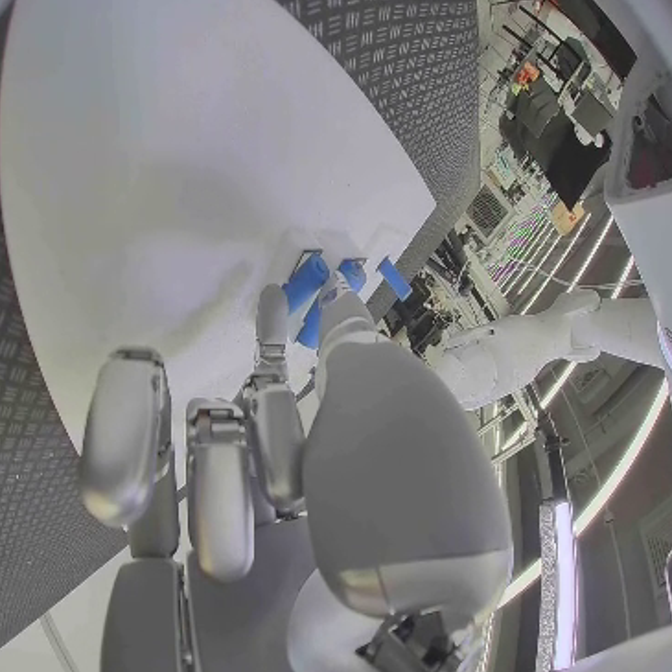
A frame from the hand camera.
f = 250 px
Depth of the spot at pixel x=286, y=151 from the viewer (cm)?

approx. 8.6 centimetres

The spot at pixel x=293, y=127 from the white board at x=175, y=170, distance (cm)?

approx. 4.4 centimetres

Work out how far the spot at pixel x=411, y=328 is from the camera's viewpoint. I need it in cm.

approx. 191.0 centimetres

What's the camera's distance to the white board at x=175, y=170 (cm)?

approx. 5.7 centimetres

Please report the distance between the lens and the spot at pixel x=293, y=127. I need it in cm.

approx. 8.0 centimetres

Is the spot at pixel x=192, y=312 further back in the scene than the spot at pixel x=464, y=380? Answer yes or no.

no

